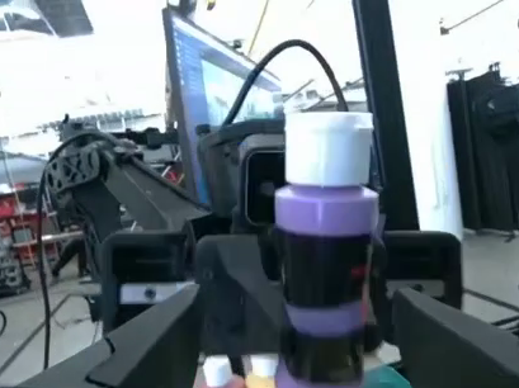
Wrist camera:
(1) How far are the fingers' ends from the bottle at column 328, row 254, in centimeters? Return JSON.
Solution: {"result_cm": 2.0}
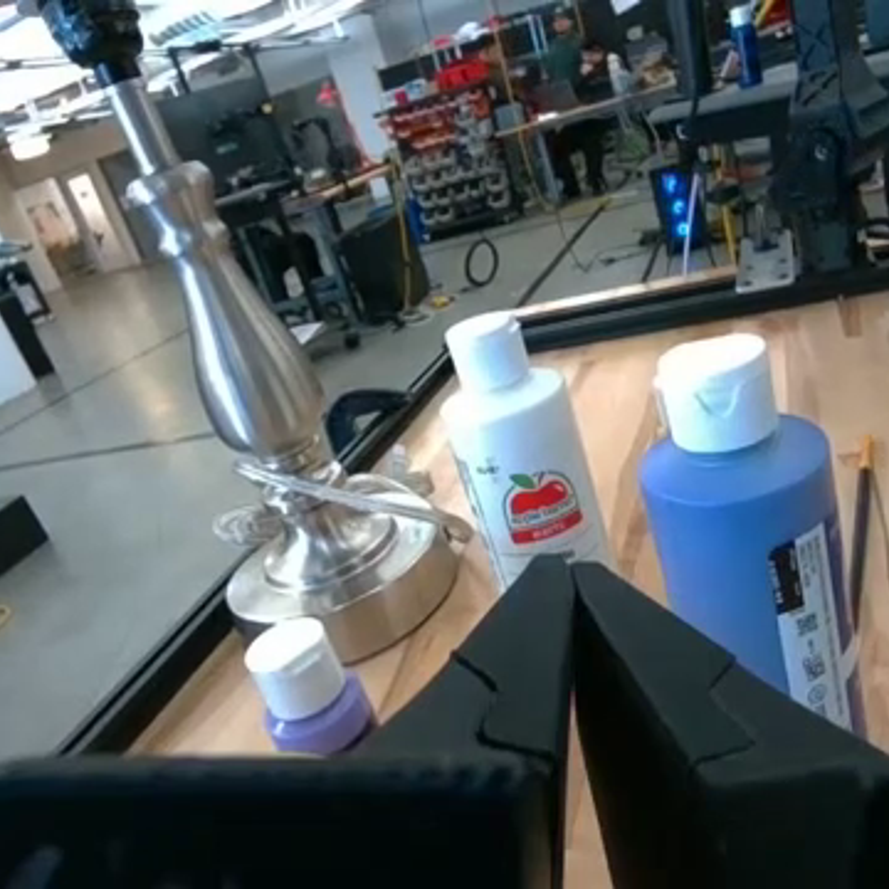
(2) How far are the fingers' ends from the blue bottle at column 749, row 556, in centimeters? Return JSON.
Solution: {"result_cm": 11.5}
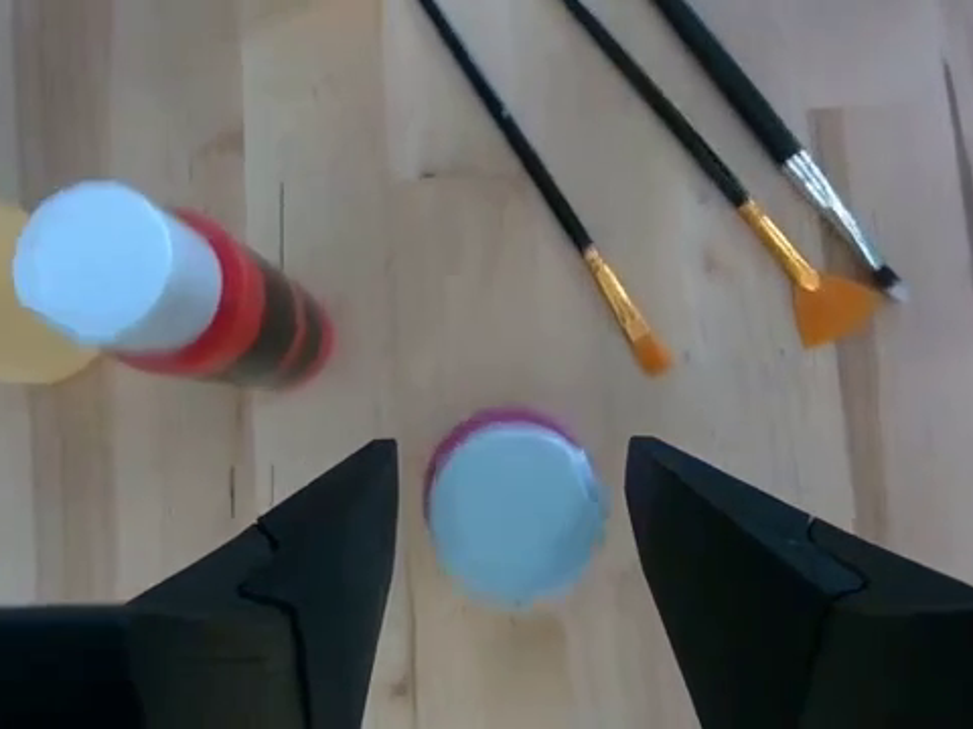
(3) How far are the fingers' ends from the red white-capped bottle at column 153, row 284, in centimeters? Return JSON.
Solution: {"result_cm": 6.8}
